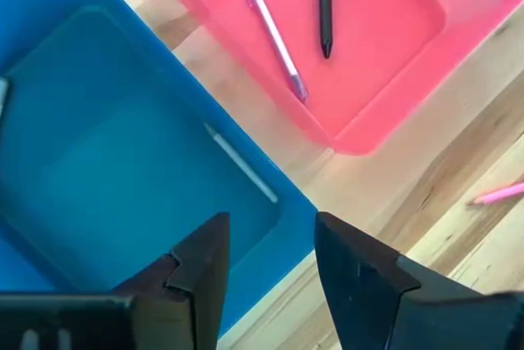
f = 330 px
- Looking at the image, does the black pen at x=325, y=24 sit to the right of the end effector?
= yes
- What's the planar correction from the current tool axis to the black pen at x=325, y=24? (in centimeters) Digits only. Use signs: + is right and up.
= [5.4, 7.8]
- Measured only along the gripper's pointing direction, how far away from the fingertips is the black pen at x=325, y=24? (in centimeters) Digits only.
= 19.8
